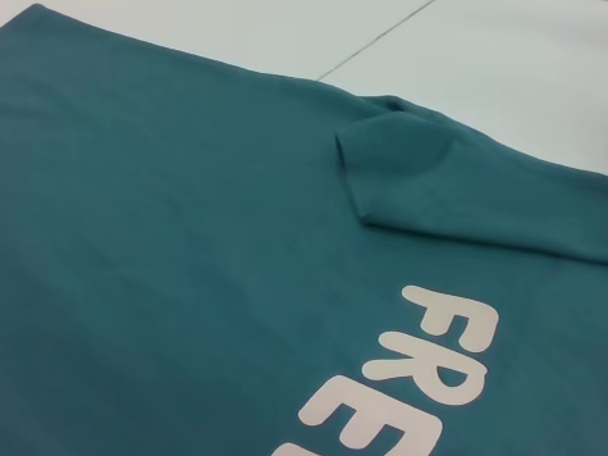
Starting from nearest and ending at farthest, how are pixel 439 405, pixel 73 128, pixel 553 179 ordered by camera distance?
pixel 439 405, pixel 553 179, pixel 73 128

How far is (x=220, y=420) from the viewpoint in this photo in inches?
12.44

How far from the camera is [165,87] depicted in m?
0.566

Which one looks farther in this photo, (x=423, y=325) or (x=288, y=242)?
(x=288, y=242)

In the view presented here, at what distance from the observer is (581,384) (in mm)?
331

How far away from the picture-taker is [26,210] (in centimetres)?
44.0

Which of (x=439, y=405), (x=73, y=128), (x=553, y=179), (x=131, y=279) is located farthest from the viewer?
(x=73, y=128)

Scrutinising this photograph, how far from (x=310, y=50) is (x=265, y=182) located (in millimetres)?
207

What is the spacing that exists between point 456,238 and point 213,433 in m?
0.173

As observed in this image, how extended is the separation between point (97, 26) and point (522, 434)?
20.44 inches

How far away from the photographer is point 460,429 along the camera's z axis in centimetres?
31.3

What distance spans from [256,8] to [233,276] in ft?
1.293

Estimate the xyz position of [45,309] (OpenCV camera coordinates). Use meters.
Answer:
(-0.123, 0.039, 0.371)

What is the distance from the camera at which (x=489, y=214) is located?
1.410ft

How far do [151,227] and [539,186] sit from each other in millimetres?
221

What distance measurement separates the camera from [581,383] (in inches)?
13.05

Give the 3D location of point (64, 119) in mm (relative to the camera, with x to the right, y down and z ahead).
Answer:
(-163, -74, 528)

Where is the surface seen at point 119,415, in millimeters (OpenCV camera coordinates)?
(-75, 76, 318)

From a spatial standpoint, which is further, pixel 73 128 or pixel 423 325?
pixel 73 128

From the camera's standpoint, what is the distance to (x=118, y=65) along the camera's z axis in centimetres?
59.9

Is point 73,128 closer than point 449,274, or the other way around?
point 449,274

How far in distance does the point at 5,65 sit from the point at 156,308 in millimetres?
325

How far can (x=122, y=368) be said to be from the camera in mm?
339
